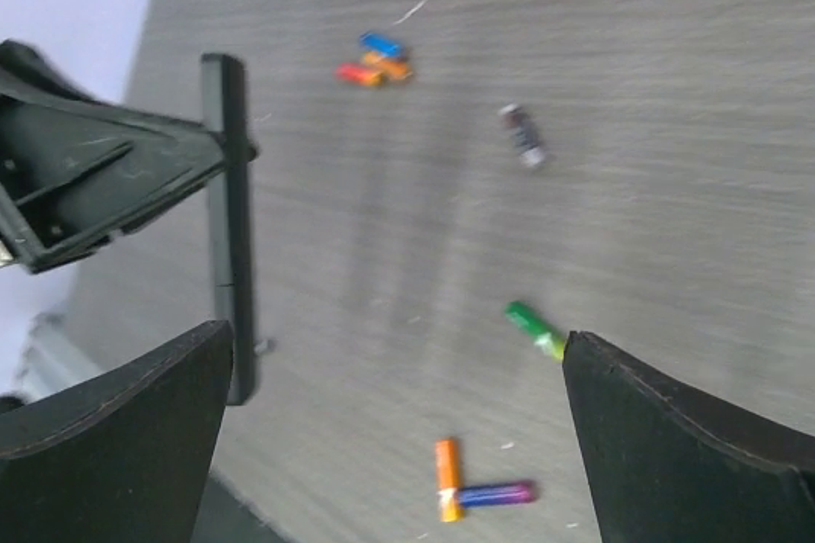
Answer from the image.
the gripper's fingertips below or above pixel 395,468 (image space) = above
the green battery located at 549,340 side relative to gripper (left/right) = right
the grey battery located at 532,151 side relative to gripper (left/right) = right
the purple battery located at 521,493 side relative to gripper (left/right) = right
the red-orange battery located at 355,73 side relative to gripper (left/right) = left
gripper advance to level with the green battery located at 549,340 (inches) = 3.2
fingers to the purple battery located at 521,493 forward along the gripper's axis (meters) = 0.022
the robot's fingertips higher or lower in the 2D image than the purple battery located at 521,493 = higher
